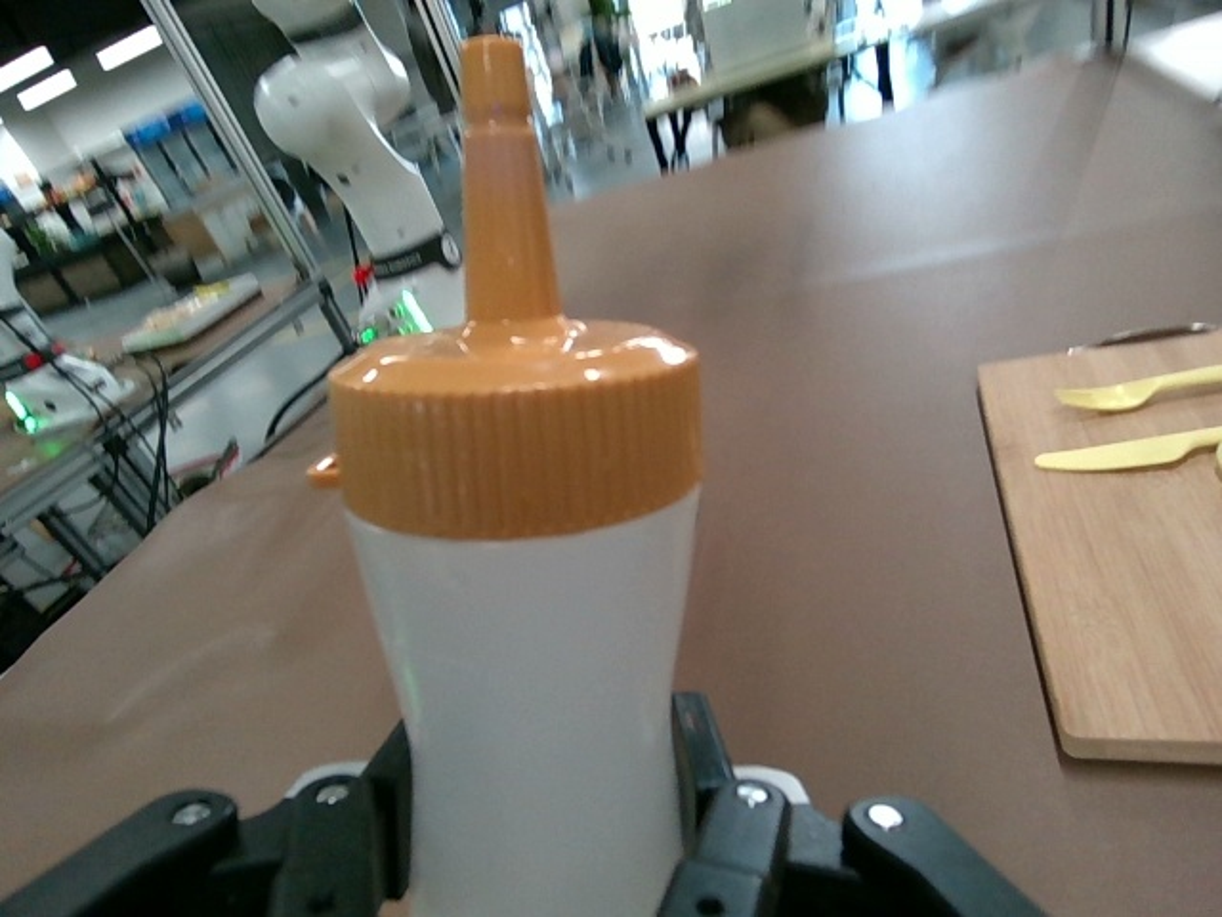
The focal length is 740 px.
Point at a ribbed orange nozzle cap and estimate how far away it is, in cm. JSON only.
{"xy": [524, 421], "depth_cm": 8.3}
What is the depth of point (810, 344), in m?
0.722
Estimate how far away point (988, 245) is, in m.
0.778
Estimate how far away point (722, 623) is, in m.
0.458
